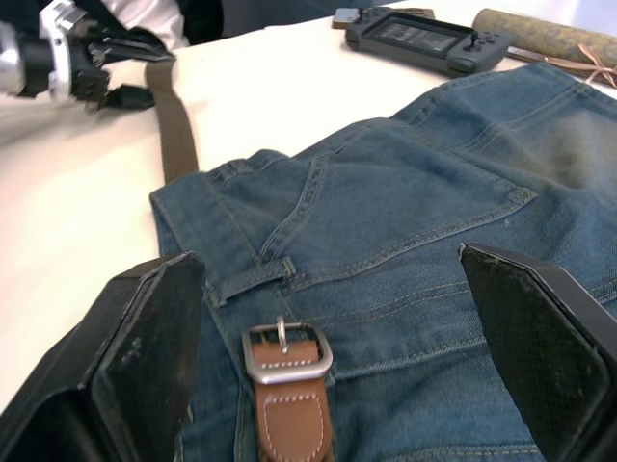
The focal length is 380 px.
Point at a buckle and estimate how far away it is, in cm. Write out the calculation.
Location: (264, 375)
Edges: (244, 355), (328, 343)
Apparent size = √((328 − 244)² + (355 − 343)²) = 85 px
Actual size ≈ 4.1 cm
Distance = focal length × actual size ÷ apparent size = 380 × 4.1 ÷ 85 = 18.3 cm
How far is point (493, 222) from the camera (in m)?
0.26
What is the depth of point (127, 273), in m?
0.08
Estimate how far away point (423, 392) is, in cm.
17.6
